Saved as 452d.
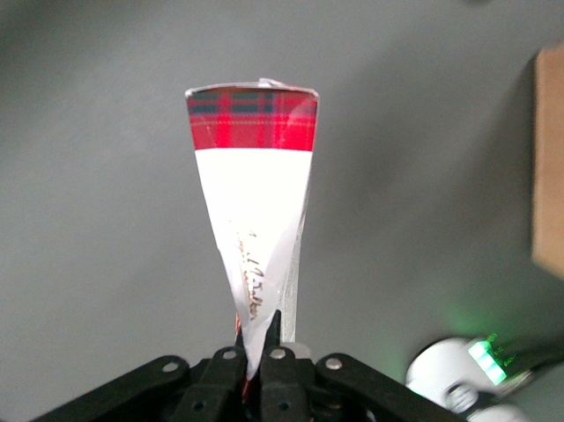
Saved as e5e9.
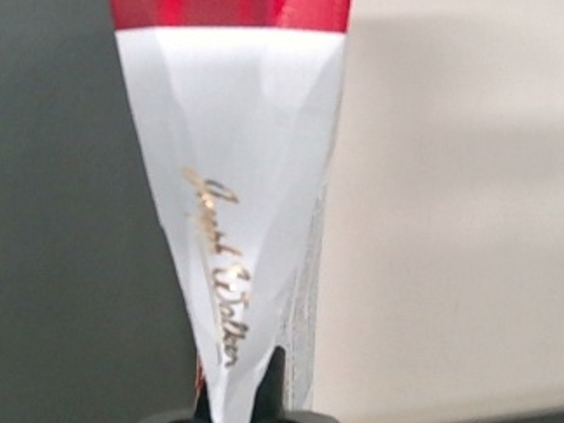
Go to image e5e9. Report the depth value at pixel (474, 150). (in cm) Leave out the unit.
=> 33.7
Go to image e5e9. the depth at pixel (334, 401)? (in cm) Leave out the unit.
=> 36.7
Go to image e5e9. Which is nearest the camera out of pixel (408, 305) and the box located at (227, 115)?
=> box located at (227, 115)
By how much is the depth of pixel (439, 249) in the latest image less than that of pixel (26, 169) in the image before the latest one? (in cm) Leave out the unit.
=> 14.2
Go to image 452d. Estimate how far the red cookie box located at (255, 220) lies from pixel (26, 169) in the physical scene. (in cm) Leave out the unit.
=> 52.0
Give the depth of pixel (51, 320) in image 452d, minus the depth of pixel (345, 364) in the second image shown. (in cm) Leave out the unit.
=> 21.3
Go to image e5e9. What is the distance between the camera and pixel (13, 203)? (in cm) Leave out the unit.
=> 33.6
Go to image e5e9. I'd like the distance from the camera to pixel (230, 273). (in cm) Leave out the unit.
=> 12.1
